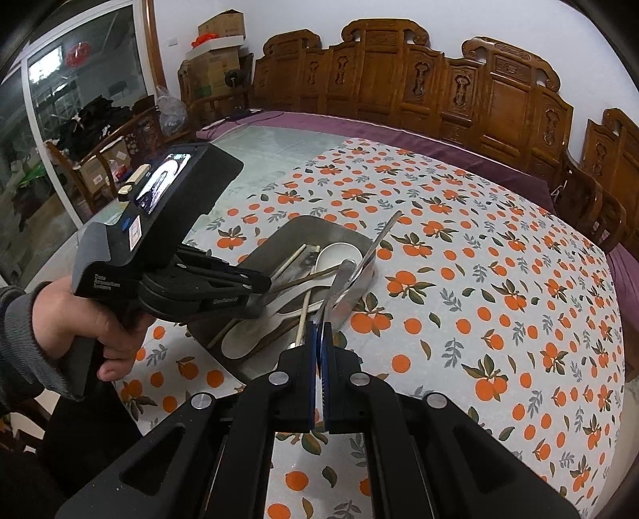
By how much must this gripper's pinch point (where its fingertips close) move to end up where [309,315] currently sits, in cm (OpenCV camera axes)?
(-1.1, 1.4, 13.9)

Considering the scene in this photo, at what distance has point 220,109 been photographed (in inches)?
56.64

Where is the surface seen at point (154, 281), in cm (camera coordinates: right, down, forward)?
(-8.7, 0.6, 10.9)

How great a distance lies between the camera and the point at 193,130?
4.729 feet

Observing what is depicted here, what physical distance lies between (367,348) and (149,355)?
270 mm

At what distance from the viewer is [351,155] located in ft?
1.88

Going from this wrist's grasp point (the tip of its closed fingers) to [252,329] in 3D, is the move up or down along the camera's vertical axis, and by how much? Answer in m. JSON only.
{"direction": "down", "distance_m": 0.029}

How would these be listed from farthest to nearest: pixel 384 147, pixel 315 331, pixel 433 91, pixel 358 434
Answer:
pixel 433 91, pixel 384 147, pixel 358 434, pixel 315 331

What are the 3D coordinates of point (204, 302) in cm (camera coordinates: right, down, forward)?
(-7.1, 2.1, 14.2)

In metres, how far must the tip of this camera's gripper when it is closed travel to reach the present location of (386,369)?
0.14

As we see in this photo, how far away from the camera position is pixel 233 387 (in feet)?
0.74

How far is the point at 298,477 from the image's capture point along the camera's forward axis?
0.16 metres

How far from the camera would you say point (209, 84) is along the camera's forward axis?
4.315ft

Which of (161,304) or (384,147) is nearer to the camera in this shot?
(161,304)

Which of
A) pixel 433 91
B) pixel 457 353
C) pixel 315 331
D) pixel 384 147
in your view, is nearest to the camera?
pixel 315 331

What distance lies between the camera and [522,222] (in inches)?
14.97

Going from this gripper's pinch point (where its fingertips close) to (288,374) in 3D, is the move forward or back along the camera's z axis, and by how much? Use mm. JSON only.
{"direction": "back", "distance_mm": 45}

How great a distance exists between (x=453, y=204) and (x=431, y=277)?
0.693 ft

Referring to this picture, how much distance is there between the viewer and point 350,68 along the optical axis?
1069mm

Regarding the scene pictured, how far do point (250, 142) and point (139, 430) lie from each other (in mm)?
806

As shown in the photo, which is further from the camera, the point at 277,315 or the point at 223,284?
the point at 277,315

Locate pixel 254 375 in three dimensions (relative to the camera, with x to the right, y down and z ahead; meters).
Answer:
(-0.067, 0.111, 0.235)

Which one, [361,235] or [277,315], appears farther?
[361,235]

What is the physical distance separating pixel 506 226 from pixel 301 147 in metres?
0.56

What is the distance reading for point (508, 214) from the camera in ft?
1.30

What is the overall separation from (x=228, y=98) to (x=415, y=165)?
164.4 centimetres

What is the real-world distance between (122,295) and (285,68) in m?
1.86
